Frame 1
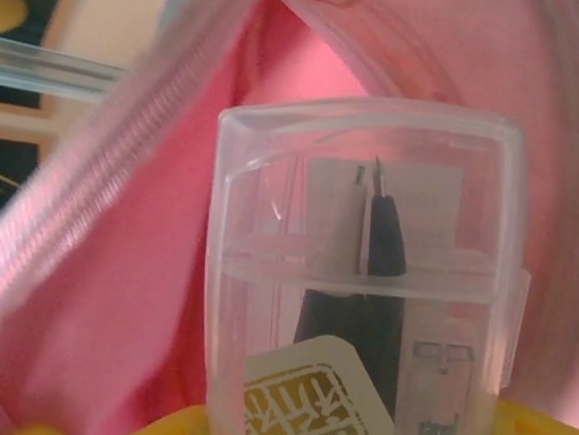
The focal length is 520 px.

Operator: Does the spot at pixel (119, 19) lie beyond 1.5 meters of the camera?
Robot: No.
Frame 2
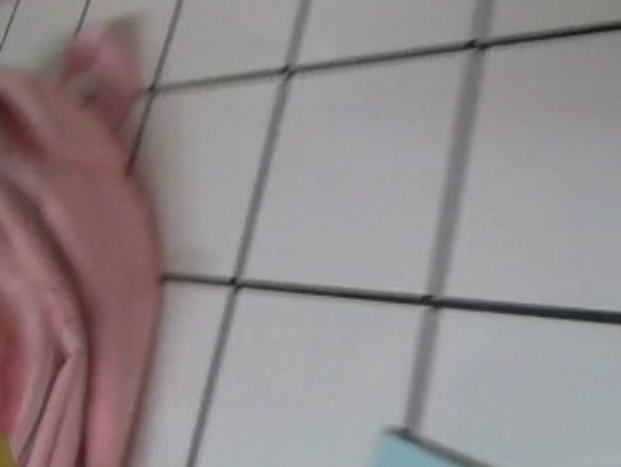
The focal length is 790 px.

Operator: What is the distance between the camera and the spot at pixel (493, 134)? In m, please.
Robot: 0.277 meters.
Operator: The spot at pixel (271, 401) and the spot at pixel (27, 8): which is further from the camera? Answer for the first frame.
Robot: The spot at pixel (27, 8).
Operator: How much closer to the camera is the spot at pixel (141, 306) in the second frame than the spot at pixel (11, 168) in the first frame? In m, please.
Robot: 0.291 meters.
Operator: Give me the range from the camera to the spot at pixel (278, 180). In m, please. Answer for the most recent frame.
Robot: 0.343 meters.
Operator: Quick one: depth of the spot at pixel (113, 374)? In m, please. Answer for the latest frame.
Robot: 0.343 meters.
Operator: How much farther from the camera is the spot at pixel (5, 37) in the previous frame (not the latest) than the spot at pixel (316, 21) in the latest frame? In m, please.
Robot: 0.280 meters.
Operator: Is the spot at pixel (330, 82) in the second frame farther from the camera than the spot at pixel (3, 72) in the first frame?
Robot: No.
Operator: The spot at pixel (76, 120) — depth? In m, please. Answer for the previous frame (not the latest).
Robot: 0.704 meters.
